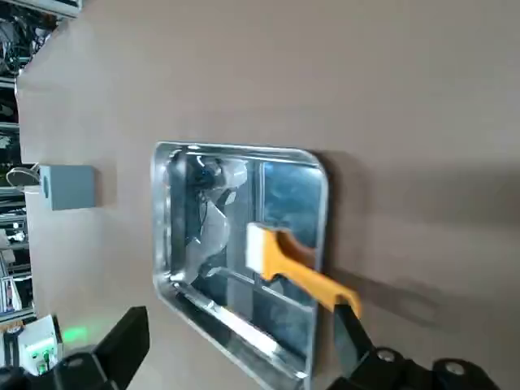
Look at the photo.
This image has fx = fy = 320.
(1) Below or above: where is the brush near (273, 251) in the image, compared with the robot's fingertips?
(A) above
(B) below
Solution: A
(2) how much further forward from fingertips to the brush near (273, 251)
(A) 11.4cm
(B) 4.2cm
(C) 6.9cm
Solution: A
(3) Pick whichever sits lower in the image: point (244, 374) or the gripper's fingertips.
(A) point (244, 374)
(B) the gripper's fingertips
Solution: A
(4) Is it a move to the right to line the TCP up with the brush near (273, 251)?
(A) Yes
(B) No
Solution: A
